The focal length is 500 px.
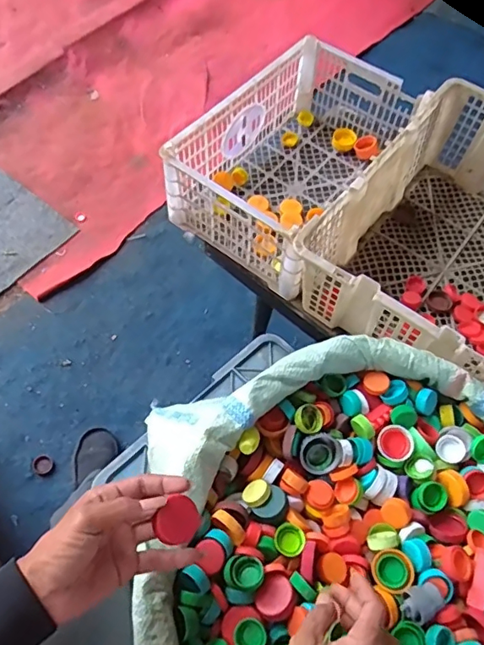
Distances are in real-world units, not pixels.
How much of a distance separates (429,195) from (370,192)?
0.734 ft

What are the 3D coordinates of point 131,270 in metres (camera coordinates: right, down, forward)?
(-0.311, -0.145, 1.413)

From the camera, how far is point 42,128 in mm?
1683

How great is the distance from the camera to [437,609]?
0.477 meters

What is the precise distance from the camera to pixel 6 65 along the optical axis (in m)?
1.781

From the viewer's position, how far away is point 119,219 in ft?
4.928

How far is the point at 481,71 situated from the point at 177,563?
6.880ft

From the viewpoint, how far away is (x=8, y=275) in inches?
55.68

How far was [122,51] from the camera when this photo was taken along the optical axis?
1.790 m

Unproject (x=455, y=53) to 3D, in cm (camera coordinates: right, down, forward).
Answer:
(81.6, -102.5, 191.3)

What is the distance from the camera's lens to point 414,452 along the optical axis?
58.8cm

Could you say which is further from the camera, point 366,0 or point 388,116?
point 366,0

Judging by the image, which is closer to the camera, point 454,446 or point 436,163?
point 454,446

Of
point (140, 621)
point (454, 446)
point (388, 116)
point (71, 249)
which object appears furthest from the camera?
point (71, 249)

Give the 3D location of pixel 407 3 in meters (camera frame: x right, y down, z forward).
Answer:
(0.647, -1.244, 1.959)

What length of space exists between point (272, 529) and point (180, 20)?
1941 millimetres

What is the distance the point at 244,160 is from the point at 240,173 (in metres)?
0.040

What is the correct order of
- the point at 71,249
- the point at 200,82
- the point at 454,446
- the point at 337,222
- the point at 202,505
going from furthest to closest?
1. the point at 200,82
2. the point at 71,249
3. the point at 337,222
4. the point at 454,446
5. the point at 202,505

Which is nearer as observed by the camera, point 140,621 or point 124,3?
point 140,621

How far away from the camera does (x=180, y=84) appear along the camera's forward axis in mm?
1760

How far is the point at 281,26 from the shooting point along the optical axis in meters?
1.826

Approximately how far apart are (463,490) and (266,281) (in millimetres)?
434

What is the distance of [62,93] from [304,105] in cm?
108.3
